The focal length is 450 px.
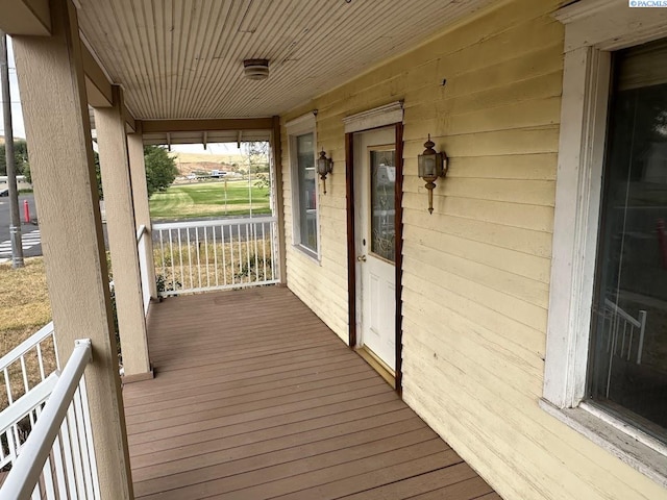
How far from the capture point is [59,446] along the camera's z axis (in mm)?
1499

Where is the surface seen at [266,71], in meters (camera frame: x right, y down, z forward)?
(-0.44, -1.18, 2.95)

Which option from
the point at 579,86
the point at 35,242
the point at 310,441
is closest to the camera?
the point at 579,86

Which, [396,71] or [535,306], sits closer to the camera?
[535,306]

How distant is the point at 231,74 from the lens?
3.26 metres

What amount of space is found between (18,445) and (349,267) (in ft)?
8.56

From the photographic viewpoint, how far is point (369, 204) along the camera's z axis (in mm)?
3686

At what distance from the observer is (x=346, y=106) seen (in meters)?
3.80

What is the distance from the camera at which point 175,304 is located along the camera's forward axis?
18.5ft

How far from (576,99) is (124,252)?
3140 millimetres

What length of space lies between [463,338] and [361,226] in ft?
5.49

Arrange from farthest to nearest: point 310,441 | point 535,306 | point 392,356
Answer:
point 392,356, point 310,441, point 535,306

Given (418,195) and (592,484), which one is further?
(418,195)

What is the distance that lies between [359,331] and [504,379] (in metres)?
2.02

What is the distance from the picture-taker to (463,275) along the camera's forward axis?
237cm

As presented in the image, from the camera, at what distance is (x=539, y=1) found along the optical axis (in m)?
1.75

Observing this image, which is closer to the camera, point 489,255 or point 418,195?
point 489,255

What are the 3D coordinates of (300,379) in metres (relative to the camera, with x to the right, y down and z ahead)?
(-0.26, 1.02, 3.52)

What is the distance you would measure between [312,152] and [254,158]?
6484 mm

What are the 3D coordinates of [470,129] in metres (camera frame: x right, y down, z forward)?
(0.68, -0.60, 2.22)

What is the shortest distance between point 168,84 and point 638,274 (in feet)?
11.1

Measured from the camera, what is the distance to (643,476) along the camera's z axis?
1477mm

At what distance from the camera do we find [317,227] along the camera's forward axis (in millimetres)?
4941
